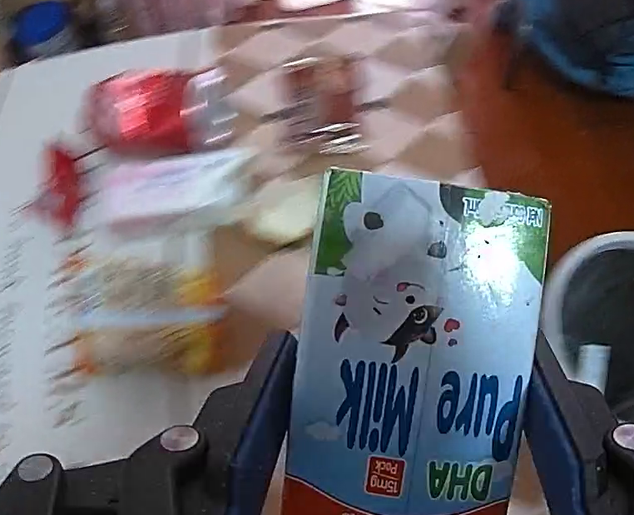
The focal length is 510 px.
At what distance from the camera does the red wrapper near (66,183) appear (centimeters)?
Answer:
36.2 cm
I want to know how far the pink box near (174,185) is from the camera. Report lengths in centimeters.
Answer:
34.4 cm
How far from the pink box near (174,185) is the brown packet near (320,107) (centimeters)?
Answer:
13.0 cm
Pick the nearer of the red can near (144,116) and pixel (493,369).
Answer:
pixel (493,369)
